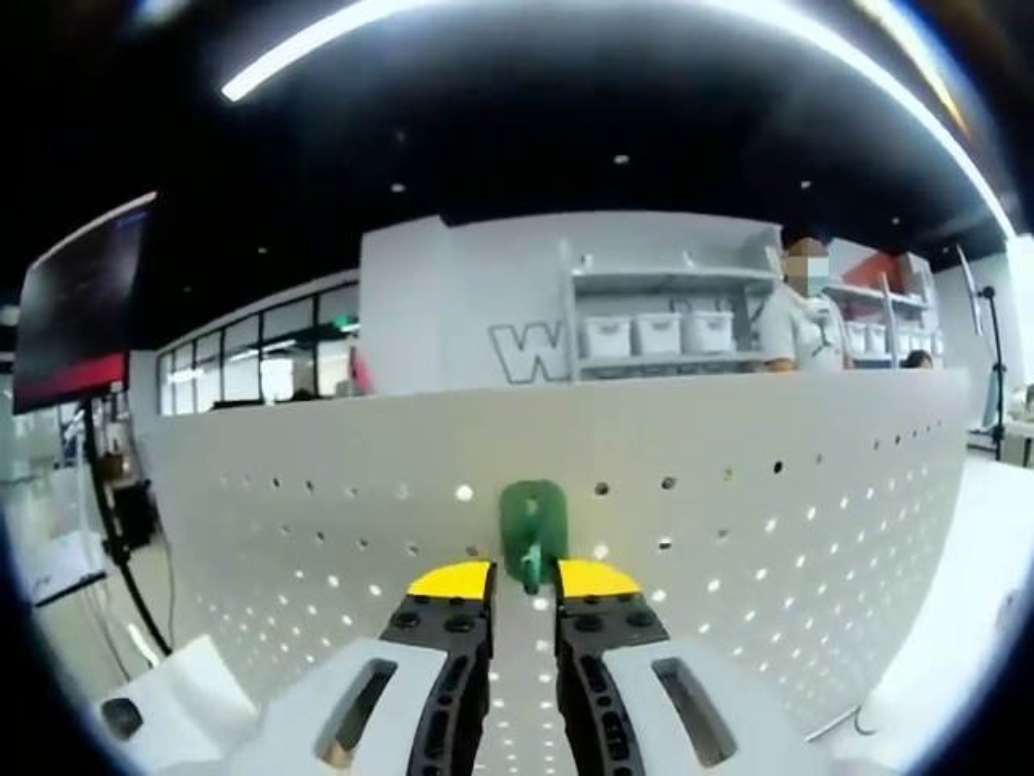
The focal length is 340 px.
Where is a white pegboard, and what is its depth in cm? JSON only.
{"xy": [776, 532], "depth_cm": 11.3}
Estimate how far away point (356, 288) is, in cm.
338.0
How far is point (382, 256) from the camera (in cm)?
257.5
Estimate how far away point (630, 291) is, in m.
2.35
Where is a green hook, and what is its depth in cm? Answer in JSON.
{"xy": [530, 529], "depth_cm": 11.7}
